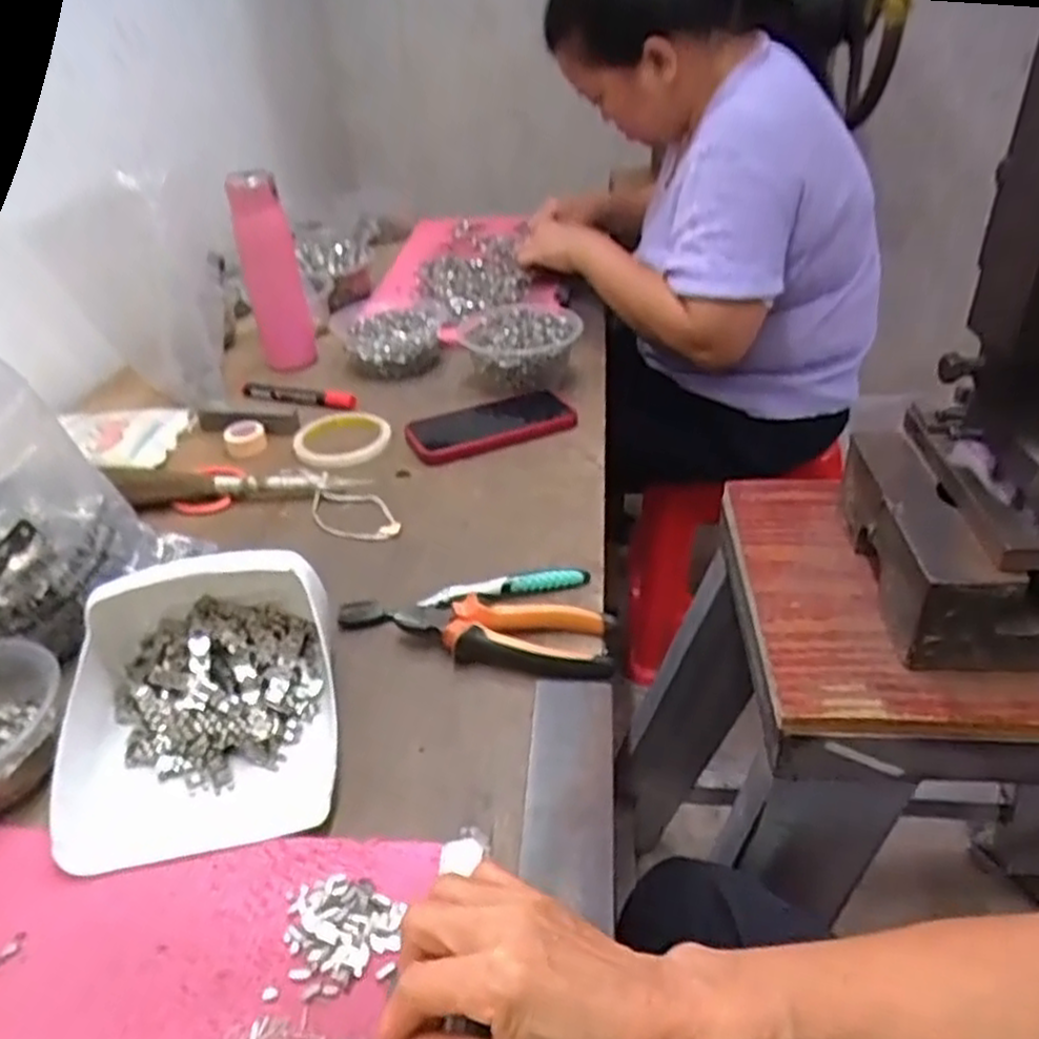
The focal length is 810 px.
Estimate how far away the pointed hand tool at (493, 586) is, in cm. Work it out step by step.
Opposite edges: (420, 601), (591, 578)
Physical span parallel to the image plane ≈ 12.9 cm
Span in the image = √((591 − 420)² + (601 − 578)²) = 173 px
Distance = focal length × physical span / span in the image = 810 × 12.9 / 173 = 60.4 cm
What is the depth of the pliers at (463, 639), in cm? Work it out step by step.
Opposite edges: (340, 627), (607, 653)
Physical span parallel to the image plane ≈ 18.8 cm
Span in the image = √((607 − 340)² + (653 − 627)²) = 268 px
Distance = focal length × physical span / span in the image = 810 × 18.8 / 268 = 56.8 cm
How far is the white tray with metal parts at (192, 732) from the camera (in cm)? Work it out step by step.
Opposite edges: (192, 558), (192, 856)
Physical span parallel to the image plane ≈ 17.8 cm
Span in the image = 856 − 558 = 298 px
Distance = focal length × physical span / span in the image = 810 × 17.8 / 298 = 48.4 cm
